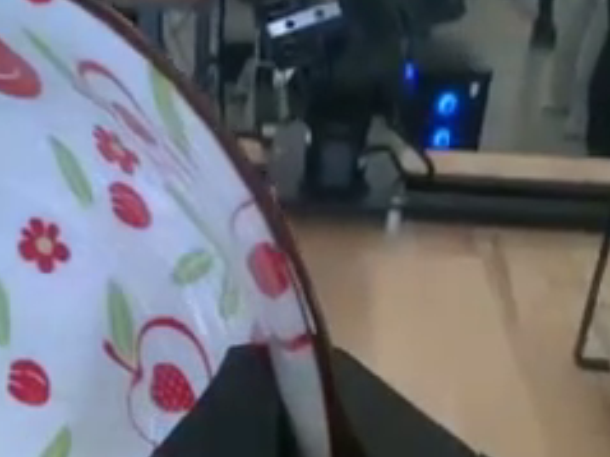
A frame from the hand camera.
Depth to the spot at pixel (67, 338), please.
146 millimetres

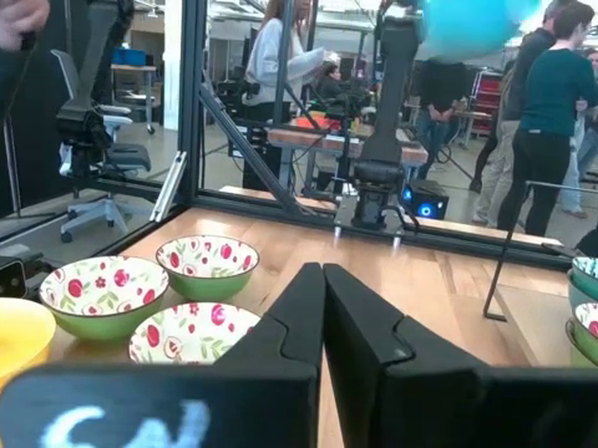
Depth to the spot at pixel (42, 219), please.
2543 millimetres

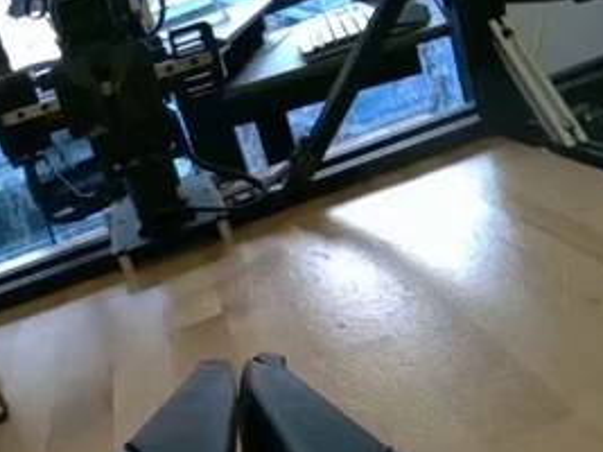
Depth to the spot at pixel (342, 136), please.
891 millimetres

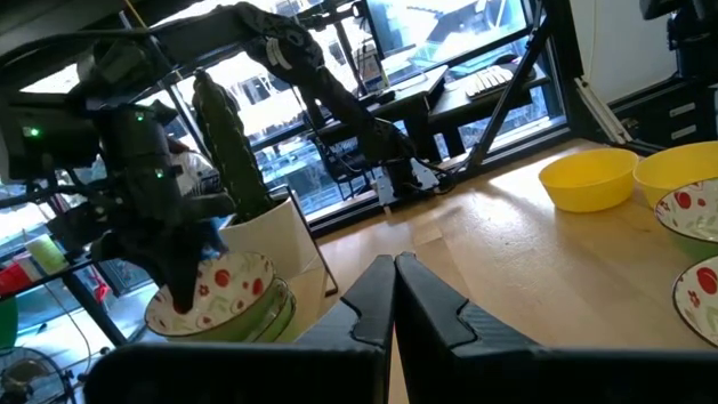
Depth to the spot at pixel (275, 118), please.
3287 millimetres

